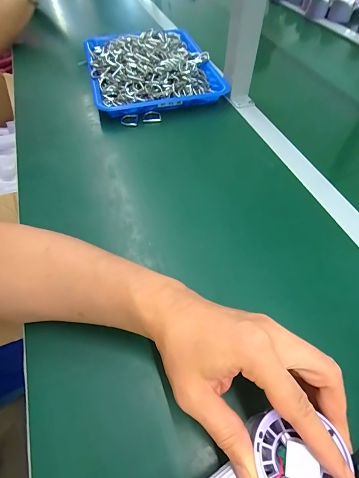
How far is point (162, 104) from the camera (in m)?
0.524
